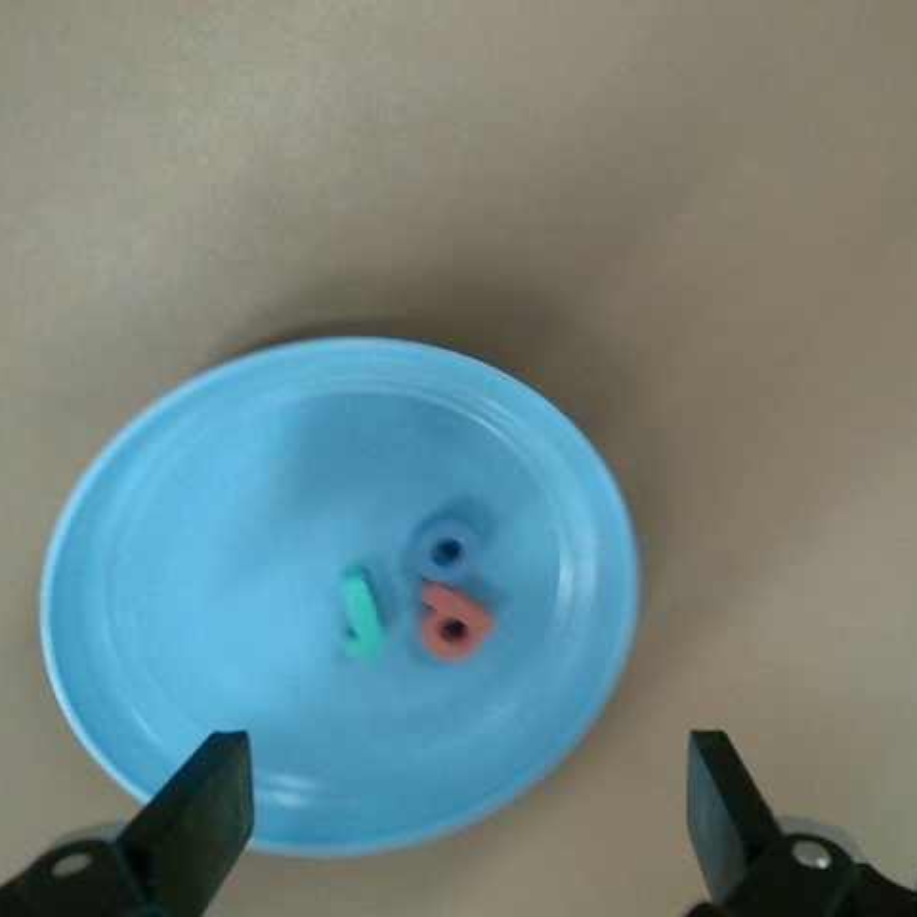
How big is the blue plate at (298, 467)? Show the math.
True span ≈ 19.7 cm
Edges: (42, 596), (635, 596)
Span in pixels = 635 - 42 = 593 px
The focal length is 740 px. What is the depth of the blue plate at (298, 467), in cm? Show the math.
Distance from the camera = focal length * true span / span in pixels = 740 * 19.7 / 593 = 24.6 cm
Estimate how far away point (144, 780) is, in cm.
25.6
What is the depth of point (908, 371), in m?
0.31
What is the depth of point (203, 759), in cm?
13.5
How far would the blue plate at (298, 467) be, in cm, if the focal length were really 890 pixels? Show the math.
Distance from the camera = focal length * true span / span in pixels = 890 * 19.7 / 593 = 29.6 cm
